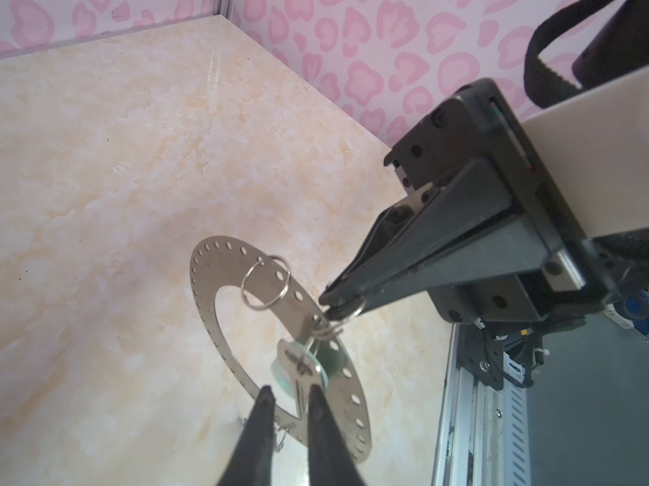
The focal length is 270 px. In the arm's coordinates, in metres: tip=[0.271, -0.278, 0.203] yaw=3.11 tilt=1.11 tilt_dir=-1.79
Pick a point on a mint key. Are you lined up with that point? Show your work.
Mint key: at (280, 380)
Where the gripper would land if it went straight down: (212, 428)
Error right in the image ≈ 0.009 m
Error up in the image ≈ 0.011 m
Image right, in the arm's axes = (cos(yaw), sin(yaw)) = (cos(3.11), sin(3.11)) = (-1.000, 0.032)
Image up, in the arm's axes = (-sin(yaw), cos(yaw)) = (-0.032, -1.000)
Move = error right × image right + error up × image up = 0.009 × (-1.000, 0.032) + 0.011 × (-0.032, -1.000) = (-0.009, -0.011) m
Target = tip + move = (0.271, -0.278) + (-0.009, -0.011) = (0.262, -0.289) m
Distance to move = √((-0.009)² + (-0.011)²) = 0.014 m
Lined up (within 0.02 m)? 0.014 < 0.02, so yes
